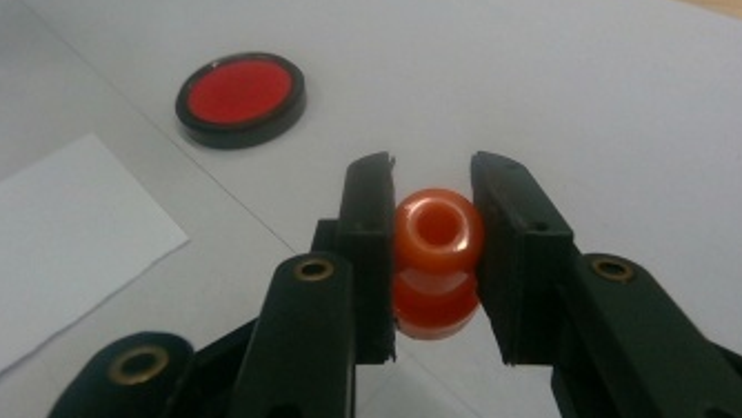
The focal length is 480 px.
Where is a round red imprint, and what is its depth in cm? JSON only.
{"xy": [243, 90], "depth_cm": 25.8}
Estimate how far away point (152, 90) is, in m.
0.285
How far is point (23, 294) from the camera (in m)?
0.194
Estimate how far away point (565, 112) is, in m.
0.248
